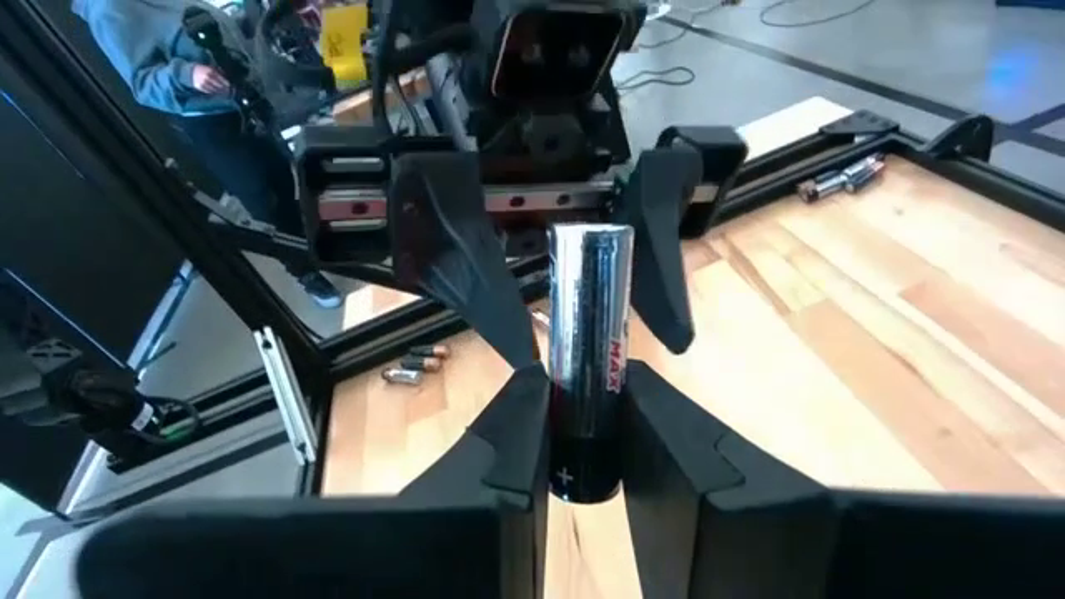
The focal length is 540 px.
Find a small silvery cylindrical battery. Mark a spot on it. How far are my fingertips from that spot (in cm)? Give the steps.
Where the fingertips would meet: pixel (583, 388), depth ≈ 10.9 cm
Small silvery cylindrical battery: pixel (589, 248), depth ≈ 8.8 cm
Ahead = object depth - fingertip depth = 8.8 - 10.9 = -2.1 cm
Right of the fingertips ≈ -0.1 cm
Down from the fingertips ≈ -2.6 cm
Distance = sqrt(ahead^2 + right^2 + down^2) = sqrt((-2.1)^2 + (-0.1)^2 + (-2.6)^2) = 3.3 cm
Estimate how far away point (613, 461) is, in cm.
9.4
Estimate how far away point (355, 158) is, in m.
0.194
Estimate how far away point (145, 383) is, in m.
2.641
